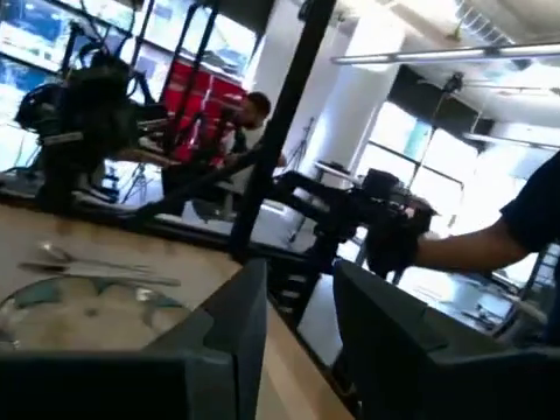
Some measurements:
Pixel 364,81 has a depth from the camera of 4.35 m.
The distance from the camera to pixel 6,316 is 0.35 m.
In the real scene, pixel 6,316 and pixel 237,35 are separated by 3.71 m, point to point.
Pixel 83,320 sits 0.39 m from the camera.
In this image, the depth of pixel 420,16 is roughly 3.85 m.
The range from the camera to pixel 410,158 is 4.54 m.
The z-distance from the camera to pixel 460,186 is 4.57 m.
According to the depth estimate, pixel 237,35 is 3.61 m from the camera.
